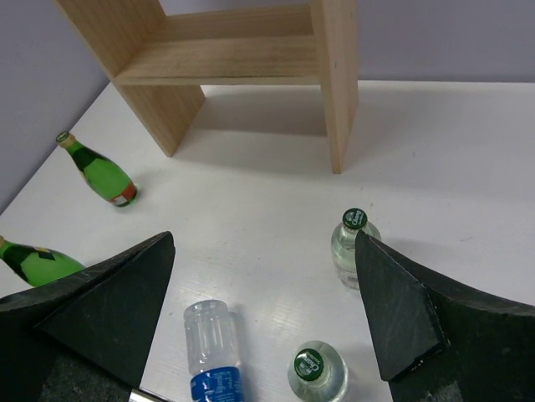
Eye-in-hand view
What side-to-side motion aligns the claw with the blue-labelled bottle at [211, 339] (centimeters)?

8 centimeters to the left

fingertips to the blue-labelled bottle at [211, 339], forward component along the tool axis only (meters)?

0.06 meters

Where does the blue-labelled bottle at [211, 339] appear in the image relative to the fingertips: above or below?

below

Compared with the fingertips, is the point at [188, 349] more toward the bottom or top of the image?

bottom

